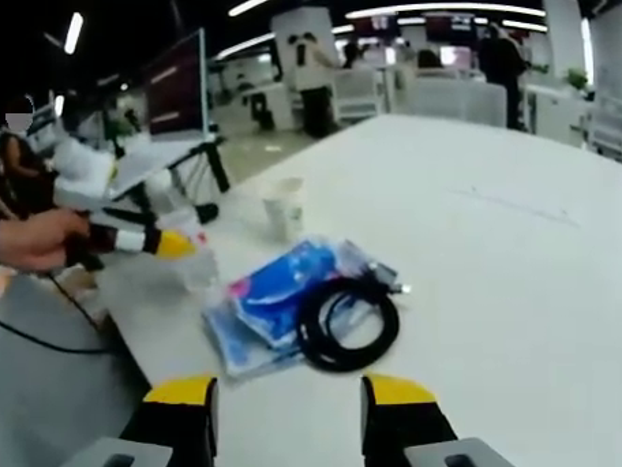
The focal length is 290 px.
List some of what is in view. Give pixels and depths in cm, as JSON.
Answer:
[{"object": "paper cup", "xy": [283, 209], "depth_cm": 40.8}, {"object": "bottle", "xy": [193, 266], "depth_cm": 33.2}, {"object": "packet", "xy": [269, 295], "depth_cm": 30.2}]

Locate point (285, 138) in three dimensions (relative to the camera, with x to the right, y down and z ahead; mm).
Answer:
(-335, -1345, 3930)

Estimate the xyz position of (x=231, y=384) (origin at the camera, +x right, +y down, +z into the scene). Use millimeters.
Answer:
(-76, 149, 250)

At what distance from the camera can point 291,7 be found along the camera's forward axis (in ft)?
11.066

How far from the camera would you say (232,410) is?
225 mm

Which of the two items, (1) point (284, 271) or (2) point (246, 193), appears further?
(2) point (246, 193)

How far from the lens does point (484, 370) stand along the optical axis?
0.216 meters

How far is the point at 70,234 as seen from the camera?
232 millimetres

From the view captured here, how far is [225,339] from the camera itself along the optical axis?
27.4cm

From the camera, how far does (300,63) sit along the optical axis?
2962mm

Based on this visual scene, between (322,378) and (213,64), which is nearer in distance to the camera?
(322,378)

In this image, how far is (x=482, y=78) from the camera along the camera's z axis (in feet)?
6.936

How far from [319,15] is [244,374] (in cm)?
443.4

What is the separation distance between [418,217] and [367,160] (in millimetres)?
290

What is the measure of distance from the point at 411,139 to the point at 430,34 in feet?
9.498

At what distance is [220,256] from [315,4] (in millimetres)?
4324

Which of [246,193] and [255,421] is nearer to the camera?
[255,421]

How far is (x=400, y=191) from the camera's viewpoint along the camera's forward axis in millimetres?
527
